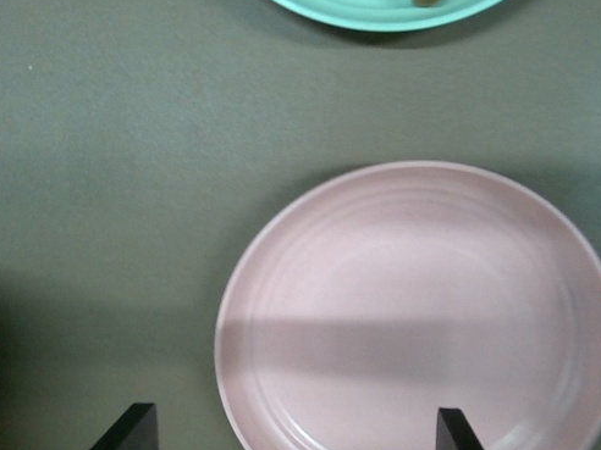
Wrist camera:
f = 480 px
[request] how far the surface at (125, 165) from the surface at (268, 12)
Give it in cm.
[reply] ~10.6 cm
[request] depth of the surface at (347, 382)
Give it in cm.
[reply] ~25.7 cm
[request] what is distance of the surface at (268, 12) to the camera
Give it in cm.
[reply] ~23.5 cm
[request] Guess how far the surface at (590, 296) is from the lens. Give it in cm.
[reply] ~23.1 cm
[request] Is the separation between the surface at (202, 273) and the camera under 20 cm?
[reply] No
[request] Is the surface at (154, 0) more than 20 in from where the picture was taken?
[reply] No
